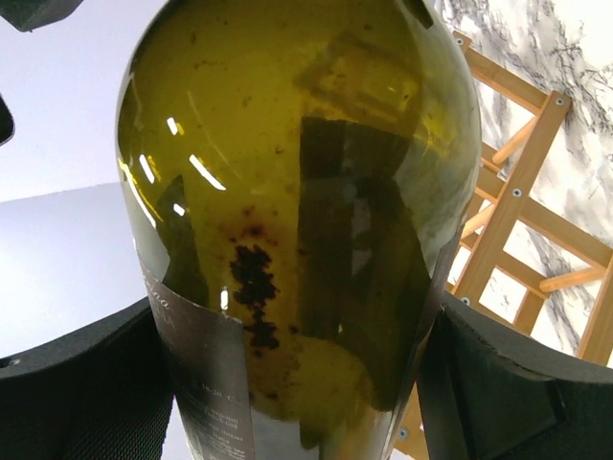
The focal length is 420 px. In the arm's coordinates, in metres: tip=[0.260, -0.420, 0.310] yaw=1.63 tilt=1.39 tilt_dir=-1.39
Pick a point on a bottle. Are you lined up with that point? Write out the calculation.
Bottle: pixel (300, 138)
Where the gripper would land, going straight down: right of the picture
Error right in the picture ~ 0.020 m (measured parallel to the ground, though from here the point appears left of the landing spot)
Error up in the picture ~ 0.091 m
Picture right, in the arm's axes = (cos(yaw), sin(yaw)) = (cos(1.63), sin(1.63)) = (-0.059, 0.998)
Picture up, in the arm's axes = (-sin(yaw), cos(yaw)) = (-0.998, -0.059)
Move = error right * picture right + error up * picture up = 0.020 * (-0.059, 0.998) + 0.091 * (-0.998, -0.059) = (-0.092, 0.015) m
Target = tip + move = (0.260, -0.420) + (-0.092, 0.015) = (0.168, -0.405) m
Distance to move = sqrt((-0.092)**2 + 0.015**2) = 0.093 m
Lined up (within 0.02 m)? 0.093 >= 0.02, so no
